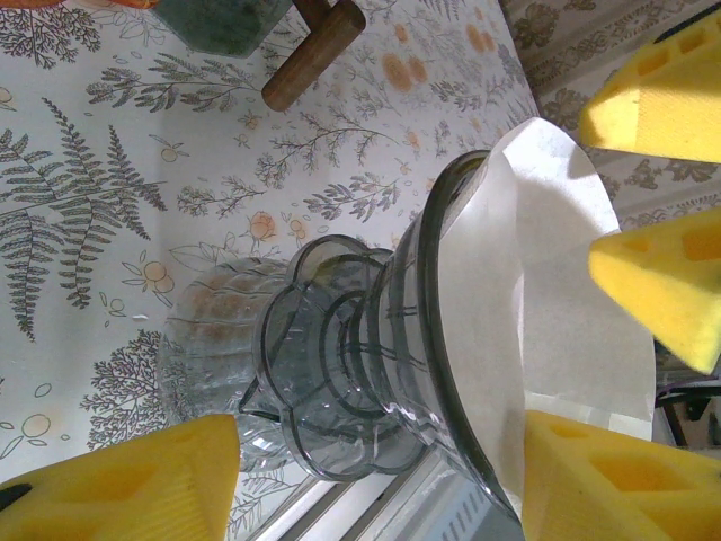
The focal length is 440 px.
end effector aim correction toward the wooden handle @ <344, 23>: Left 1 centimetre / up 9 centimetres
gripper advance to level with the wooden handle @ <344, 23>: 19 centimetres
